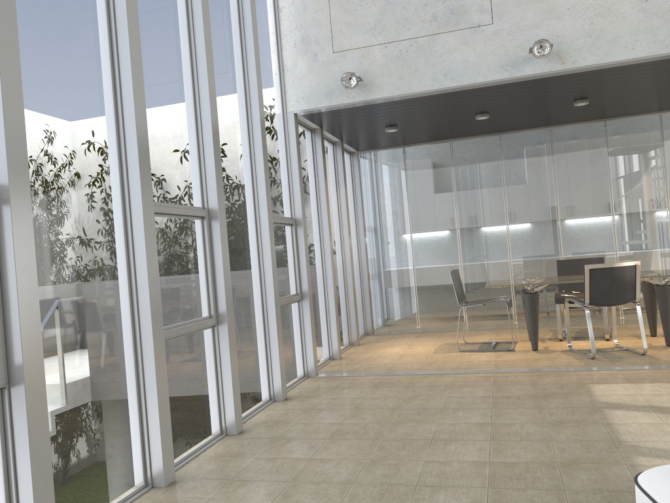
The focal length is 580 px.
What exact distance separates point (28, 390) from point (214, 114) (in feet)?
7.92

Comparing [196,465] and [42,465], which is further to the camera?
[196,465]

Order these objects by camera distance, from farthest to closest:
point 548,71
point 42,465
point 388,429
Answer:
1. point 548,71
2. point 388,429
3. point 42,465

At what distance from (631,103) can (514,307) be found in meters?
2.93

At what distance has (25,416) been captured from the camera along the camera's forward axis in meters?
2.36

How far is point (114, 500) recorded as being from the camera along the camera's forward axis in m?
2.99

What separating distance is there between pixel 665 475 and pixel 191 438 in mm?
3117

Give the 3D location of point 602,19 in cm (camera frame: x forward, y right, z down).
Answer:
(509, 234, -203)

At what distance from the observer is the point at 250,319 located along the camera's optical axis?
4.76 metres

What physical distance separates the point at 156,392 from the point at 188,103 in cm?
200

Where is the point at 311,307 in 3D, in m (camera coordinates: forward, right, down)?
(5.94, -0.24, 0.57)

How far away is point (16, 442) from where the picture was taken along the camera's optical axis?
2.37m

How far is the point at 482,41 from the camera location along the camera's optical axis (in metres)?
5.37

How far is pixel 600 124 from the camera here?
7.62 meters

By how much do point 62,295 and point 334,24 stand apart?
4083 millimetres

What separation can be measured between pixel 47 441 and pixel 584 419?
10.5 feet

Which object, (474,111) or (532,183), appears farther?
(532,183)

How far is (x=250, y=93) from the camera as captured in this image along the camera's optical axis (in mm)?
5024

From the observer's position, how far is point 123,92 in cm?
326

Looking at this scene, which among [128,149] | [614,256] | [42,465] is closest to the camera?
[42,465]

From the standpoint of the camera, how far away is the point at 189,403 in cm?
376

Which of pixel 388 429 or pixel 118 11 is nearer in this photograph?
pixel 118 11

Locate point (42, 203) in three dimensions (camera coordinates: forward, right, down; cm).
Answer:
(268, -135, -22)
